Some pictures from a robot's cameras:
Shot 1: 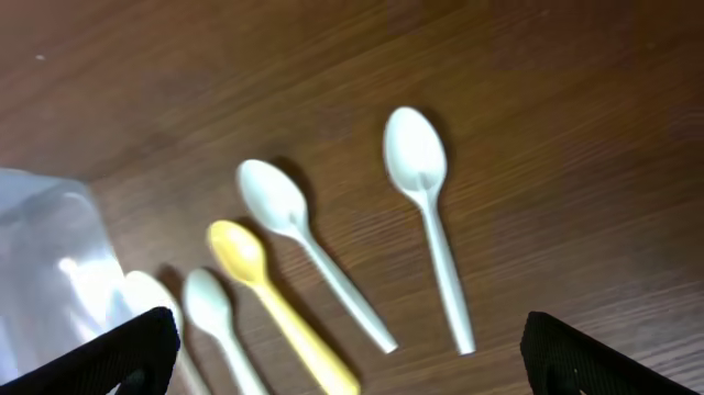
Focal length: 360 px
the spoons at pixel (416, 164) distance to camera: 0.24 m
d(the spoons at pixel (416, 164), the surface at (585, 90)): 0.12 m
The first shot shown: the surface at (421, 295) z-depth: 0.24 m
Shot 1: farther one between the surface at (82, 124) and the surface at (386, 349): The surface at (82, 124)
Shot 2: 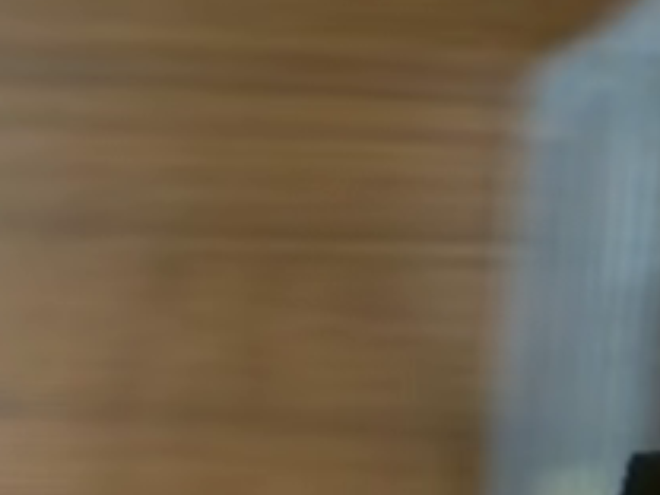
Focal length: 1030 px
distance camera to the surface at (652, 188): 0.33 m
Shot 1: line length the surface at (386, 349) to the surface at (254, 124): 0.19 m
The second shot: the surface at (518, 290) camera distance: 0.32 m
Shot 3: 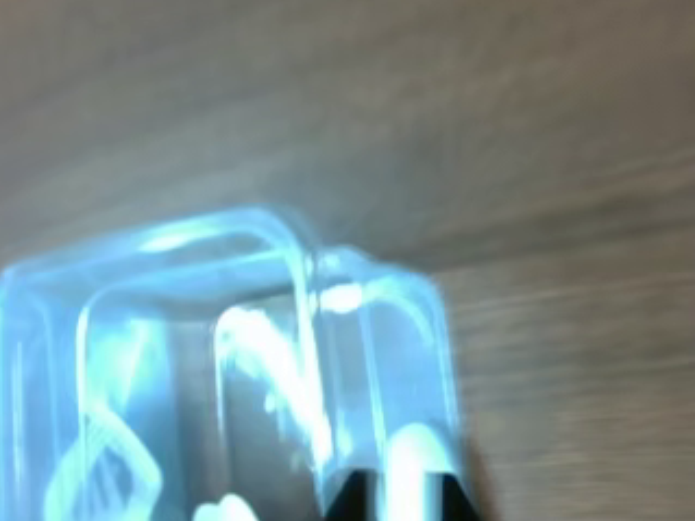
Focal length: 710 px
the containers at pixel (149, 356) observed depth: 0.34 m
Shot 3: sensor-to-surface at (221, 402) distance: 0.31 m
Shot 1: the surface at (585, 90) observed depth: 0.23 m
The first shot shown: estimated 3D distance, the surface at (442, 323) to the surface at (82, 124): 0.33 m
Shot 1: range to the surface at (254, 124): 0.27 m
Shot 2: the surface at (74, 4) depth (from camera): 0.30 m
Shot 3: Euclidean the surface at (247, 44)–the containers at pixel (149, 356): 0.15 m
